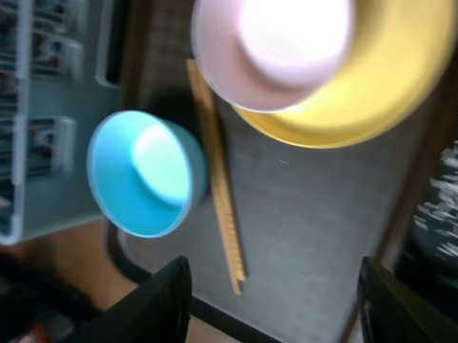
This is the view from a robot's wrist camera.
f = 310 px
1. Where does the light blue bowl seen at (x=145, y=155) sit laterally compared with the fingertips in millimeters? Roughly is fine. Use signs: + is right.
-138
2. If we only count the gripper's forward direction, how far is the light blue bowl from the fingertips in millimeters? Roughly is fine.
239
